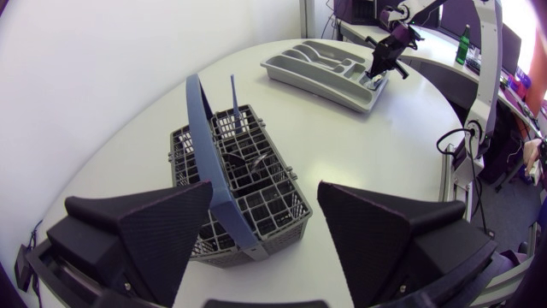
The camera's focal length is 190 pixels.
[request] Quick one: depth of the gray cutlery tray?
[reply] 50.7 cm
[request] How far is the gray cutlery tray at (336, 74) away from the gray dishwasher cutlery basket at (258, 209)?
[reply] 45.4 cm
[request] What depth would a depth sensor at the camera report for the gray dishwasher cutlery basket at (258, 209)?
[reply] 20.0 cm
